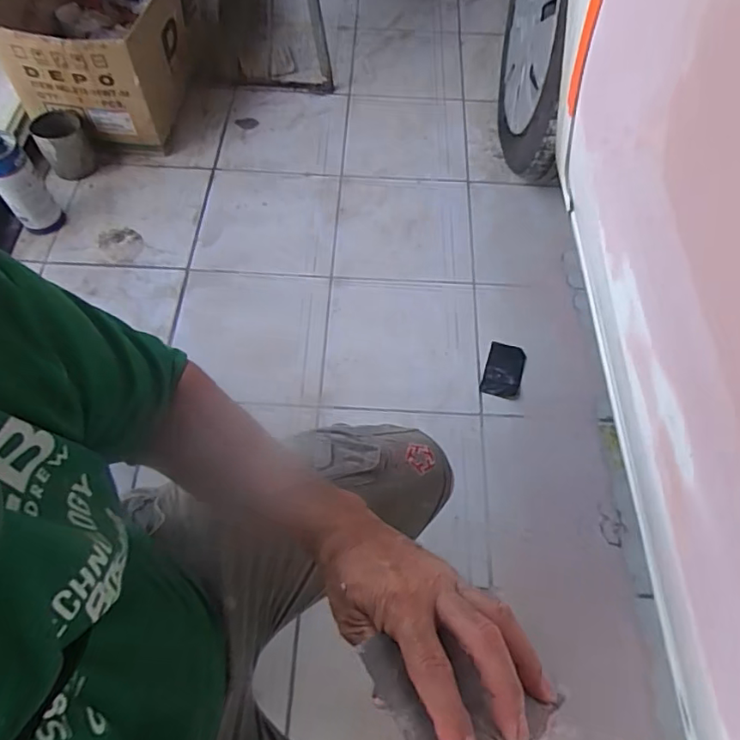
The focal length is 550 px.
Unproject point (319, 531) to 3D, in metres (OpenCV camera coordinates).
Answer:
(-0.036, 0.116, 0.393)

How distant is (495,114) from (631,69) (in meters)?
0.76

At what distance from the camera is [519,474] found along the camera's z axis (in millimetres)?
982

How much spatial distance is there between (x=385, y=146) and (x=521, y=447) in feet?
2.72

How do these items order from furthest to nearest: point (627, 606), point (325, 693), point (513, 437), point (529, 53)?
point (529, 53) > point (513, 437) > point (627, 606) > point (325, 693)

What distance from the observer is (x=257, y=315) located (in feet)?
3.70

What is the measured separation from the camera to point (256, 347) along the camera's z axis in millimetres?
1085

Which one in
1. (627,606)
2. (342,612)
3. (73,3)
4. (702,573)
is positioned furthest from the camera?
(73,3)

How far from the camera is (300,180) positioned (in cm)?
131.9

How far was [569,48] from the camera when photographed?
88.8 centimetres

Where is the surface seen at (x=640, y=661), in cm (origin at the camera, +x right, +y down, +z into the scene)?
(40.2, 43.2, 81.5)

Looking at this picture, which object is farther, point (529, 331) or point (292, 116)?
point (292, 116)

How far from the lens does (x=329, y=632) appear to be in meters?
0.70

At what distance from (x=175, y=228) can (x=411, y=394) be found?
2.179ft

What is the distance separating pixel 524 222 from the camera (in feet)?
4.07

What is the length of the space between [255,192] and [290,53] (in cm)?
57.7

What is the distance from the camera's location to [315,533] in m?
0.39

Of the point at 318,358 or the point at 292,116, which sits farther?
the point at 292,116

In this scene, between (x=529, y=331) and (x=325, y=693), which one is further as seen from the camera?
(x=529, y=331)

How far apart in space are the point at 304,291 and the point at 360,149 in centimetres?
45.4

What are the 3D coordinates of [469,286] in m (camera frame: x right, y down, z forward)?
(0.211, -0.178, 1.167)

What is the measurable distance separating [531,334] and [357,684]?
0.70m

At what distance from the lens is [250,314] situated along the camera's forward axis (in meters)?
1.13
